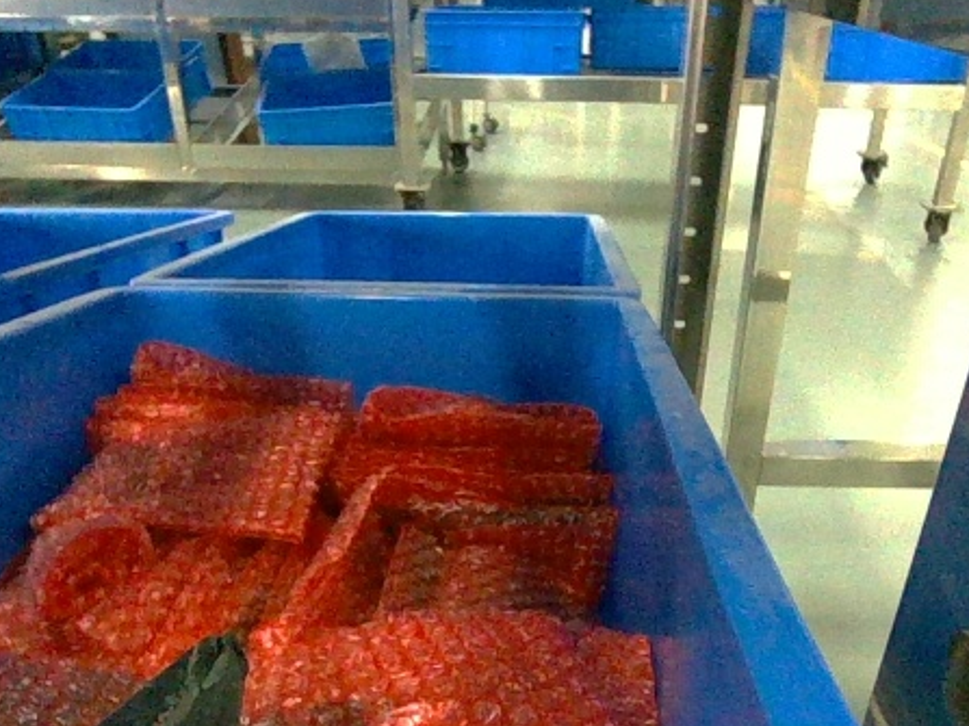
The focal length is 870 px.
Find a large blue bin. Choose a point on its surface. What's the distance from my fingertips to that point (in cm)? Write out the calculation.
Where the fingertips would meet: at (586, 672), depth ≈ 10.1 cm
Large blue bin: at (330, 250), depth ≈ 98.6 cm
Forward = object depth - fingertip depth = 98.6 - 10.1 = 88.5 cm
Right of the fingertips ≈ -21.1 cm
Down from the fingertips ≈ -28.0 cm
Total distance = √(forward² + right² + down²) = √(88.5² + (-21.1)² + (-28.0)²) = 95.2 cm
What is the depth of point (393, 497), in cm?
42.9
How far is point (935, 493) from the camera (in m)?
0.25
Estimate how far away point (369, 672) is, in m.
0.28
